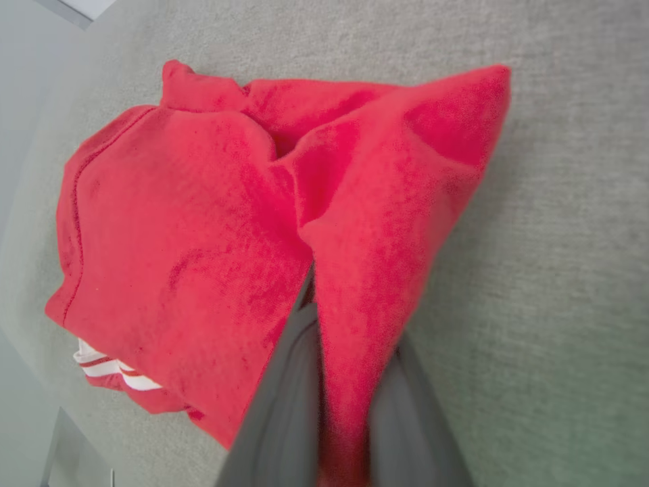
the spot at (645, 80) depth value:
8.7 cm
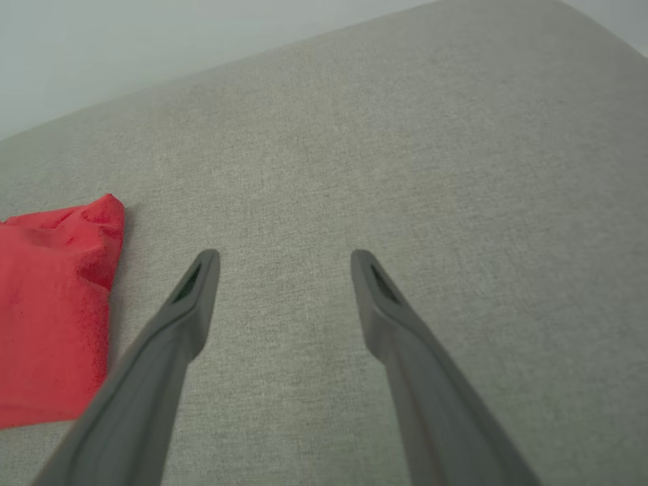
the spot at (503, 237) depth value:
20.1 cm
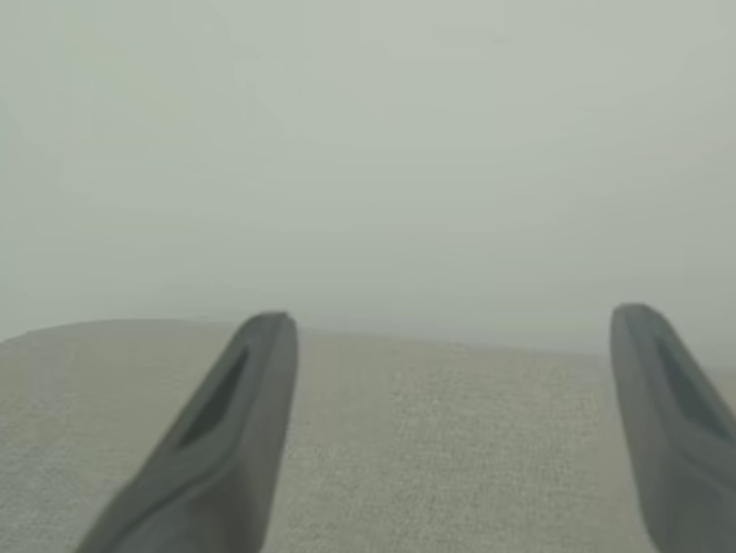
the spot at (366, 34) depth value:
61.0 cm
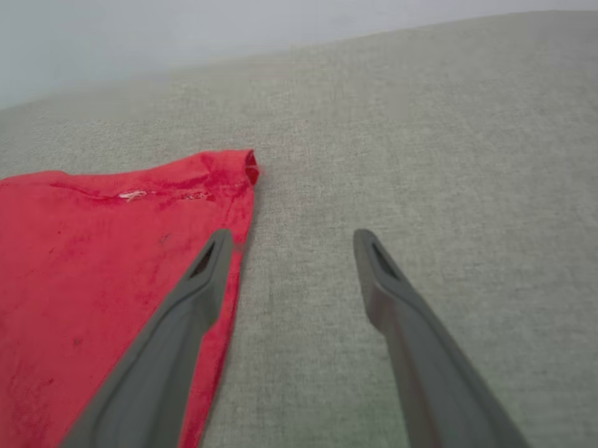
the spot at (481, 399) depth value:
5.7 cm
